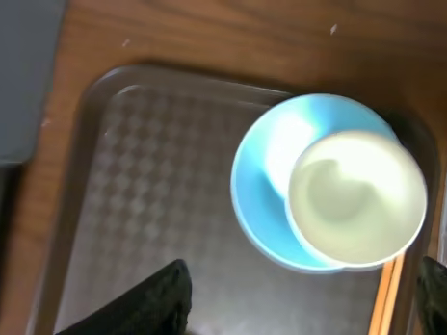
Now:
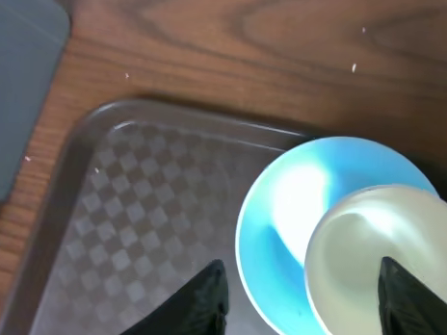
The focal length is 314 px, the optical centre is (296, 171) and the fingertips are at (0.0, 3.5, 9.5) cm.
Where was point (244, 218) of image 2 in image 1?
[237, 165]
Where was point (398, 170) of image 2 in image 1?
[367, 123]
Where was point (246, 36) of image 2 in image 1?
[234, 2]
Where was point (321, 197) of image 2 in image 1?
[302, 147]
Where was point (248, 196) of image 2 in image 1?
[240, 147]
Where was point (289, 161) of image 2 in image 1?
[274, 116]
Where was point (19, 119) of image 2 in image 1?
[34, 87]
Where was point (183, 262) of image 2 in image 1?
[189, 206]
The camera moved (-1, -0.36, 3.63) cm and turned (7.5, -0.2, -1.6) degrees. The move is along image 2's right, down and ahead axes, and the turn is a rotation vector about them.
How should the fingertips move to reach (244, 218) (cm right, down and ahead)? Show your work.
Match in image 1: (237, 165)
Lens distortion: small
With the camera's turn undone = (237, 165) rotated by (-7.5, 0.2, 1.6) degrees = (237, 205)
Parallax in y = 205 - 218 = -13 px
Pixels from centre = 205 - 171 = 34 px
Depth = (focal length * move down - pixels from centre * move ahead) / parallax = (314 * (-0.36) - 34 * 3.63) / (-13) = (-113.04 - 123.42) / (-13) = -236.46 / (-13) = 18.2 cm
Right of the camera = (x - centre x) * depth / focal length = (244 - 296) * 18.2 / 314 = -3.0 cm
Down from the camera = (y - centre y) * depth / focal length = (218 - 171) * 18.2 / 314 = 2.7 cm
From the fingertips = (right, down, depth) - fingertips = (-3.0, 2.7, 18.2) - (0.0, 3.5, 9.5) = (-3.0, -0.8, 8.7) cm
Is that point where the fingertips would close? no
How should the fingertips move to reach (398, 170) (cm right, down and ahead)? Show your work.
Match in image 1: (367, 123)
Lens distortion: small
With the camera's turn undone = (367, 123) rotated by (-7.5, 0.2, 1.6) degrees = (368, 166)
Parallax in x = 368 - 398 = -30 px
Pixels from centre = 368 - 296 = 72 px
Depth = (focal length * move right - pixels from centre * move ahead) / parallax = (314 * (-1) - 72 * 3.63) / (-30) = (-314 - 261.36) / (-30) = -575.36 / (-30) = 19.2 cm
Right of the camera = (x - centre x) * depth / focal length = (398 - 296) * 19.2 / 314 = 6.2 cm
Down from the camera = (y - centre y) * depth / focal length = (170 - 171) * 19.2 / 314 = -0.1 cm
From the fingertips = (right, down, depth) - fingertips = (6.2, -0.1, 19.2) - (0.0, 3.5, 9.5) = (6.2, -3.6, 9.7) cm
Is that point where the fingertips would close? no
